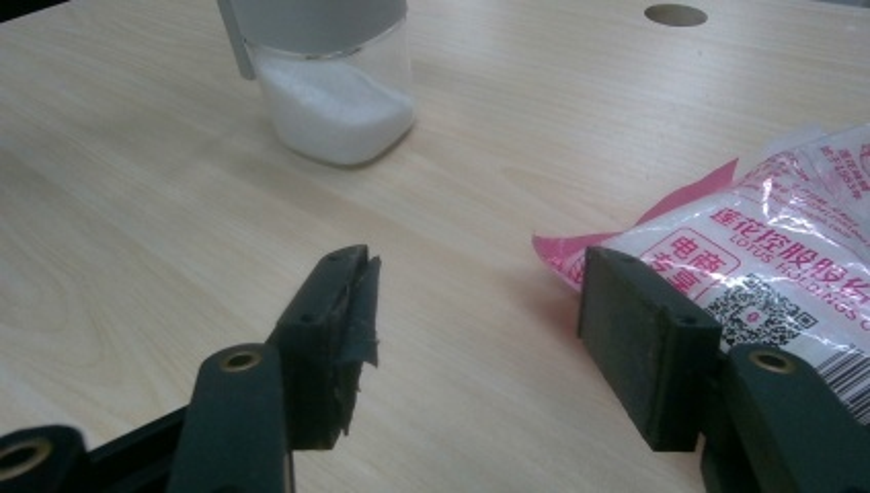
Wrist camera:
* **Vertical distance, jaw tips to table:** 7.0 cm.
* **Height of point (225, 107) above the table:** 0.0 cm.
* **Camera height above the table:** 15.8 cm.
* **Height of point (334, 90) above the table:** 4.7 cm.
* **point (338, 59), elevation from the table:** 6.3 cm.
